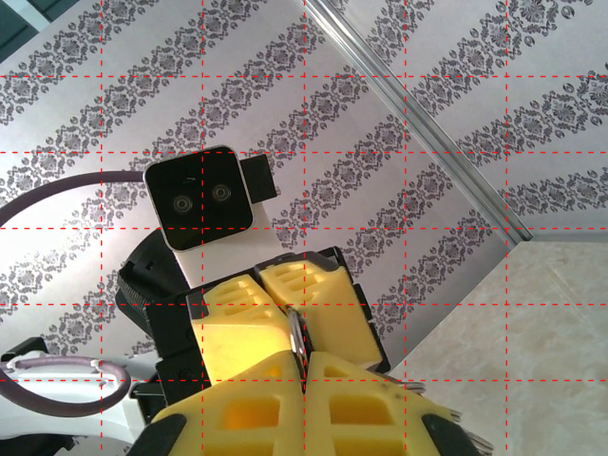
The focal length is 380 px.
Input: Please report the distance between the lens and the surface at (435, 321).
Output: 783 millimetres.
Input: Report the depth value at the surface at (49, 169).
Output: 713 millimetres.
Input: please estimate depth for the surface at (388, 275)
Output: 778 millimetres.
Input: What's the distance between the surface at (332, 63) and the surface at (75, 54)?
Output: 506 millimetres.
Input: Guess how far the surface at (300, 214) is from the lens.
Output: 761 millimetres.
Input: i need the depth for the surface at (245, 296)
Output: 131 millimetres.
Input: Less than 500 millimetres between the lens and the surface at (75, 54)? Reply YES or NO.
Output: NO.
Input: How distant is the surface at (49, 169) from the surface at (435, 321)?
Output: 829 millimetres.
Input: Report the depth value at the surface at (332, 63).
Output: 770 millimetres.
